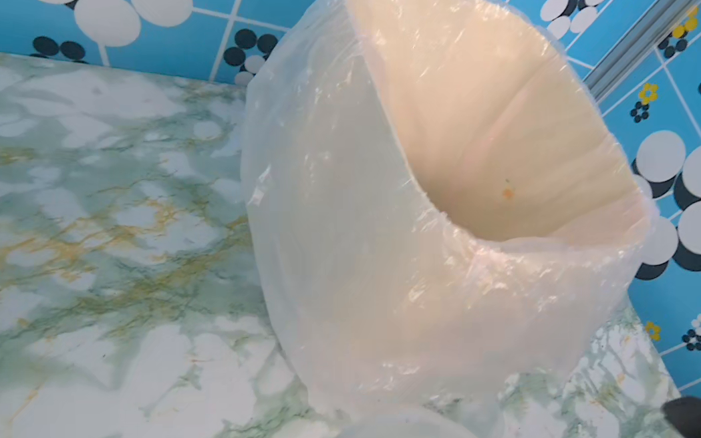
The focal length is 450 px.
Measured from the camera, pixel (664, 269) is 69.7 centimetres away.
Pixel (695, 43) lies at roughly 66.4 centimetres from the camera.
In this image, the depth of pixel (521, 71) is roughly 37.9 centimetres.
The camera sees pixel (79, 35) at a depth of 50.9 centimetres.
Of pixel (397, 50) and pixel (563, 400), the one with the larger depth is pixel (563, 400).
